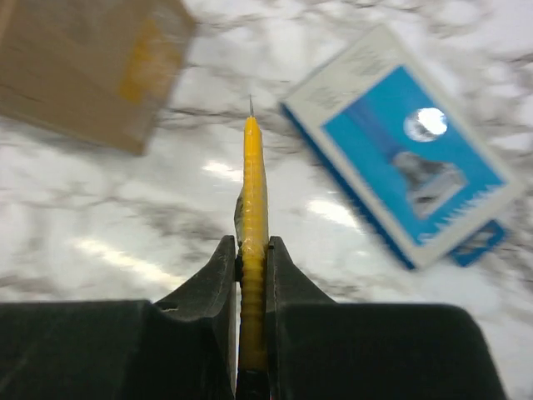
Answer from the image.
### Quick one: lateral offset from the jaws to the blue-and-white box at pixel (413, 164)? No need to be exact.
right: 13 cm

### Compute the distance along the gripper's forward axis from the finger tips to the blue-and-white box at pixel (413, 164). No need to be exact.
12 cm

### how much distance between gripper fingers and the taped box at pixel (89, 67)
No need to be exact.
17 cm

